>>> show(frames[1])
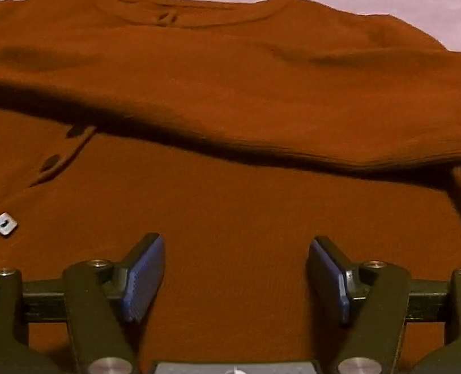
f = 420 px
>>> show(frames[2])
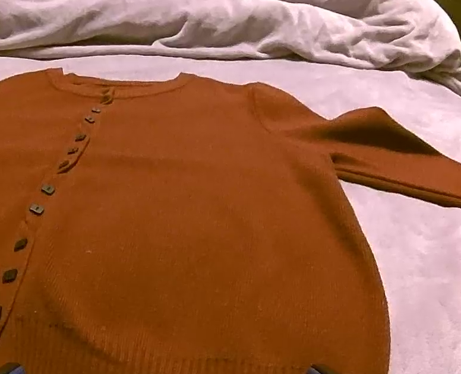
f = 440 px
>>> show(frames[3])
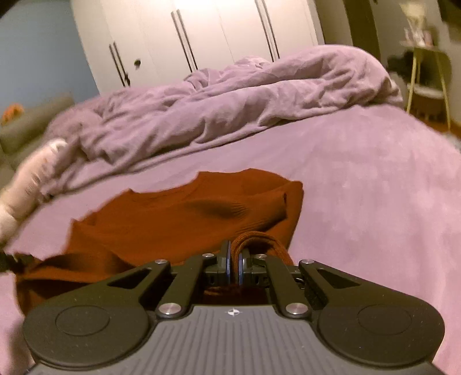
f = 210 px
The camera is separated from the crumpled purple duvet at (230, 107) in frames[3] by 52 cm.
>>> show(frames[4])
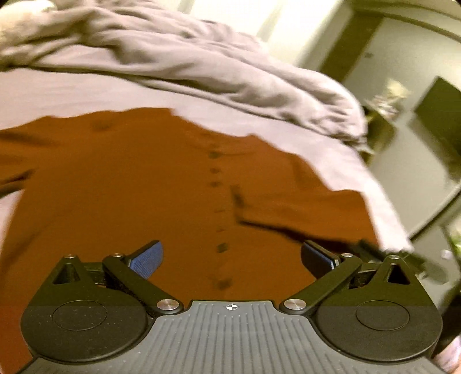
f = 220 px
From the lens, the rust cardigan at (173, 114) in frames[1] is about 22 cm away.
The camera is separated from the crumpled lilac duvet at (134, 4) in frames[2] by 73 cm.
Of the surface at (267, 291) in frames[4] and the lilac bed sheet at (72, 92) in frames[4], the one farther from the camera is the lilac bed sheet at (72, 92) in frames[4].
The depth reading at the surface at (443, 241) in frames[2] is 34 cm.
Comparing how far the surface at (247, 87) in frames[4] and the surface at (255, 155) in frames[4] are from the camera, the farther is the surface at (247, 87) in frames[4].
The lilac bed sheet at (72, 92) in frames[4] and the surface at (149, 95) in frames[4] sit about 18 cm from each other.
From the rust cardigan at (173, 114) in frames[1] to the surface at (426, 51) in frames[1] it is 20 cm.
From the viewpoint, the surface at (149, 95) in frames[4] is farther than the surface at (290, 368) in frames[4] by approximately 40 cm.
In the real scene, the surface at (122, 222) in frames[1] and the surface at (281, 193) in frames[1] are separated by 7 cm, point to point.
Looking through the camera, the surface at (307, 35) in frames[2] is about 78 cm away.
